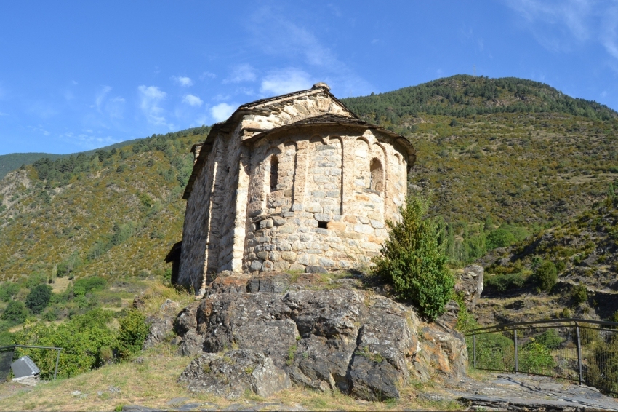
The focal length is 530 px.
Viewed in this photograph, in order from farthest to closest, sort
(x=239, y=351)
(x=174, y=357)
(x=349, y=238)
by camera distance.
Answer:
1. (x=349, y=238)
2. (x=174, y=357)
3. (x=239, y=351)

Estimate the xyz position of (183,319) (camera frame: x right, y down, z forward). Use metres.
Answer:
(-2.93, 2.66, 12.39)

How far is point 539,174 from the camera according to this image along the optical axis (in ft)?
198

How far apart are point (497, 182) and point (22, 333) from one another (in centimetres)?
4941

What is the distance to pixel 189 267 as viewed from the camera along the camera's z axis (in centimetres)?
2008

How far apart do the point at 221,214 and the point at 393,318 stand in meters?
8.25

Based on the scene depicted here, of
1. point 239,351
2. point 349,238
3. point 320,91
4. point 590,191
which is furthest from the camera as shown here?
point 590,191

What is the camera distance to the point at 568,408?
8.25m

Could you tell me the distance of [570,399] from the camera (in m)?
9.30

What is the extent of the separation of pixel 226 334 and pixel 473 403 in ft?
16.5

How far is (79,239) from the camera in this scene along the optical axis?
2675 inches

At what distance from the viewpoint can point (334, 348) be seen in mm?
10008

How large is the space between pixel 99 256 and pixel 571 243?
5224 centimetres

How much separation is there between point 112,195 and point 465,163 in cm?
4736

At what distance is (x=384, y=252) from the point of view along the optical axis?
1248 centimetres

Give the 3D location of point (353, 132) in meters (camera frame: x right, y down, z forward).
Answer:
(1.25, -2.04, 14.79)

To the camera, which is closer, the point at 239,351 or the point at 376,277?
the point at 239,351

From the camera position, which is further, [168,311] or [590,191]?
[590,191]

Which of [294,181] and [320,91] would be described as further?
[320,91]

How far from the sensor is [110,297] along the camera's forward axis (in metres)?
51.8

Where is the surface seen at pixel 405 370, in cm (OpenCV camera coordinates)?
(173, 295, 951)

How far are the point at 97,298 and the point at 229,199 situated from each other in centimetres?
4100

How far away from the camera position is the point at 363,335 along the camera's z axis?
1005cm
